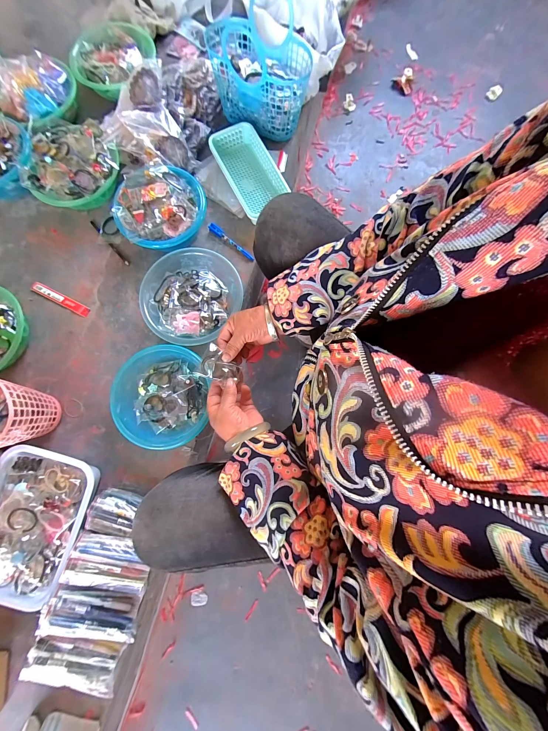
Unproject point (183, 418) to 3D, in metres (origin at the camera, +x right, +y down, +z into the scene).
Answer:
(-0.211, 0.123, 0.618)

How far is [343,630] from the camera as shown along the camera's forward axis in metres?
0.216

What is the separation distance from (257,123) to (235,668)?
1.512m

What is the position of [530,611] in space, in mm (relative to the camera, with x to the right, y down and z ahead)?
(110, 105, 113)

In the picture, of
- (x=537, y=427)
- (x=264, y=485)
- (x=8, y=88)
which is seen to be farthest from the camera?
(x=8, y=88)

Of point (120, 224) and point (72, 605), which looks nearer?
point (72, 605)

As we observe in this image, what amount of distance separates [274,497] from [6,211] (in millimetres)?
1066

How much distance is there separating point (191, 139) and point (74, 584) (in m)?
1.079

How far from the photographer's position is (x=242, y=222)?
751mm

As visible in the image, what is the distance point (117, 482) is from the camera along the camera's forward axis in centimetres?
62.6

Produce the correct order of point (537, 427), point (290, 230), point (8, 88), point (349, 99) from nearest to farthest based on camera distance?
point (537, 427), point (290, 230), point (8, 88), point (349, 99)

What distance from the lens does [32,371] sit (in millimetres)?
674

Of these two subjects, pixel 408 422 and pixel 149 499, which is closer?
pixel 408 422

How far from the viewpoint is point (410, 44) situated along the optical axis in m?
1.094

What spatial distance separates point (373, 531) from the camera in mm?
190

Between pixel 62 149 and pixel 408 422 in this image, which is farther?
pixel 62 149

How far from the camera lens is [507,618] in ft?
0.380

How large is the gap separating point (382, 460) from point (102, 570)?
61.2 centimetres

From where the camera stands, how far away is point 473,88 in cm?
106.4

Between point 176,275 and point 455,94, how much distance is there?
136.2cm

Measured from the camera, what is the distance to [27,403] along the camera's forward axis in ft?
1.769

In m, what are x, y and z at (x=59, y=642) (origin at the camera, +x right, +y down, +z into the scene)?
(-0.402, 0.519, 0.497)

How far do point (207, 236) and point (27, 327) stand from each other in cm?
51.2
